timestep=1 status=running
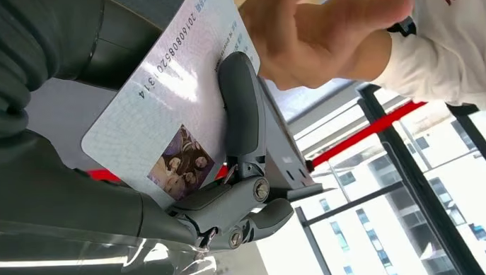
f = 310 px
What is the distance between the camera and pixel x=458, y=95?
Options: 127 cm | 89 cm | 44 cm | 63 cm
63 cm
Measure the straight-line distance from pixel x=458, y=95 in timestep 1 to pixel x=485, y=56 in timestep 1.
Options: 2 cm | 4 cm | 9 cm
9 cm
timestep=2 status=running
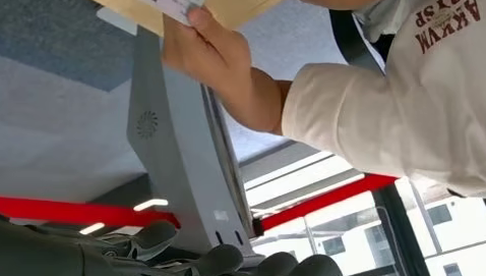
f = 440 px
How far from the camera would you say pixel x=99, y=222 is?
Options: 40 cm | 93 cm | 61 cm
93 cm
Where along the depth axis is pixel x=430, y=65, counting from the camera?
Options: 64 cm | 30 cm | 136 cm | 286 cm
64 cm
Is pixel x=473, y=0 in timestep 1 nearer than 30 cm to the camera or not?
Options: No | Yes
No
